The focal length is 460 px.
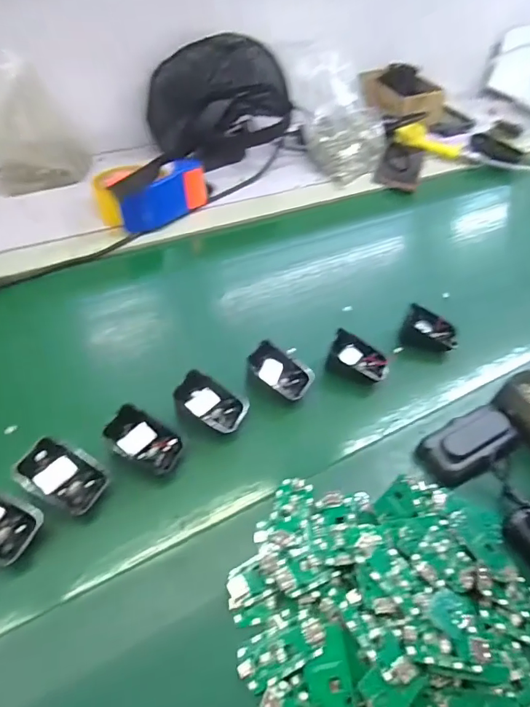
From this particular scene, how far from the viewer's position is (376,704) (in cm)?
31.0

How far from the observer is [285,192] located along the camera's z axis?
783mm

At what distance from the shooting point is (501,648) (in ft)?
1.15

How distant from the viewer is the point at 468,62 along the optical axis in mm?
1352

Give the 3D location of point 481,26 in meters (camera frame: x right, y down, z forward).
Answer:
(0.604, -0.913, 1.286)

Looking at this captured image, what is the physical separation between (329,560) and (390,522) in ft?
0.20

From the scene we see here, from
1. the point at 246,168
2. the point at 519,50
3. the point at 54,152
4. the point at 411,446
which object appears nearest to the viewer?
the point at 411,446

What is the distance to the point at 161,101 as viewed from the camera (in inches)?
31.02

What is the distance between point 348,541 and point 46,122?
72.3 centimetres

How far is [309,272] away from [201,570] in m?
0.43

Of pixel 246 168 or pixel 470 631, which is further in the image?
pixel 246 168

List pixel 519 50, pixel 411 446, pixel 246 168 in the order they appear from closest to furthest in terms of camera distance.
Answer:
pixel 411 446
pixel 246 168
pixel 519 50

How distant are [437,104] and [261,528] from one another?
993 millimetres

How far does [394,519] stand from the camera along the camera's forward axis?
1.287 feet

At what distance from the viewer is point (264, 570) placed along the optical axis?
0.36 m

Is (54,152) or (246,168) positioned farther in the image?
(246,168)

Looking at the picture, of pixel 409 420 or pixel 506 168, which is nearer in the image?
pixel 409 420

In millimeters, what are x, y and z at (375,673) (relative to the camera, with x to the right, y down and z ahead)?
(77, 222, 320)

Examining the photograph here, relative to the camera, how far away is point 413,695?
1.050 ft

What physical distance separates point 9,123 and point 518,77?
3.910 ft

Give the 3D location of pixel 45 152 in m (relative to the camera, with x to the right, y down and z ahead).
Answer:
(-0.347, -0.318, 0.729)

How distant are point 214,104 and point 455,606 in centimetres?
83.8

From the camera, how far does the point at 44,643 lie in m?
0.33
